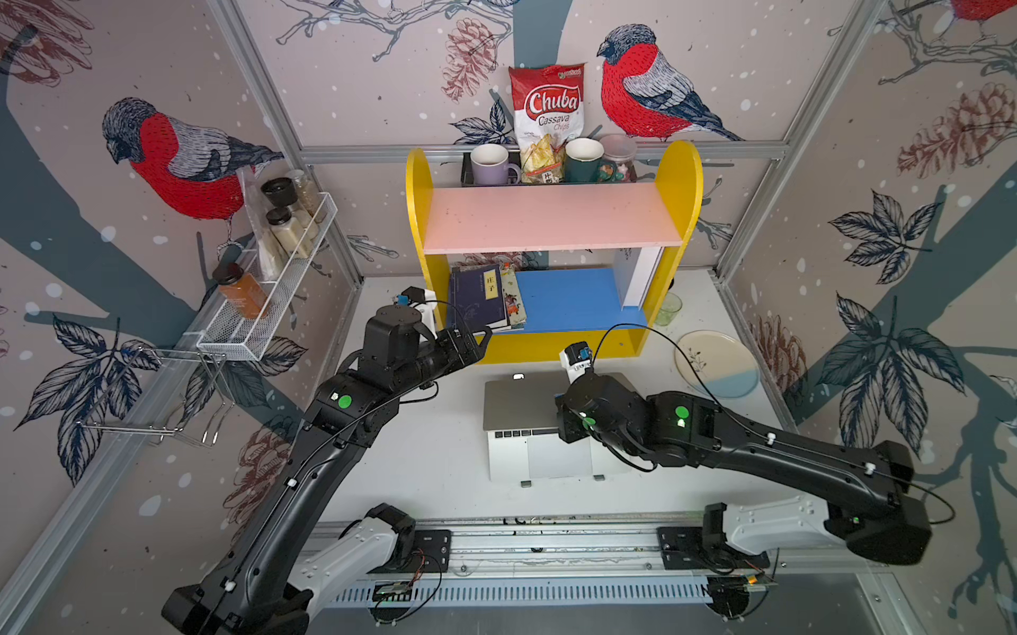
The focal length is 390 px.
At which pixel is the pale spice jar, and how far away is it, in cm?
(286, 228), 76.9 cm
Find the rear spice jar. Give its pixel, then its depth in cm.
(309, 194), 86.1 cm
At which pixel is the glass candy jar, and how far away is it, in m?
(619, 149), 0.858 m
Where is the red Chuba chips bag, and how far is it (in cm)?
(547, 100), 79.4 cm
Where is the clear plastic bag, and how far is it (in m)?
(269, 261), 0.713 m
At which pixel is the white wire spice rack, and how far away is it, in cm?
(186, 392), 66.2 cm
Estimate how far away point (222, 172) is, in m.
0.746
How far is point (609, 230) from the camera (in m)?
0.749
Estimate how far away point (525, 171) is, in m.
0.871
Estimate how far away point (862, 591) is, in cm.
70.9
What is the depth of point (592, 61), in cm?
82.9
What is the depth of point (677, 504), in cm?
81.1
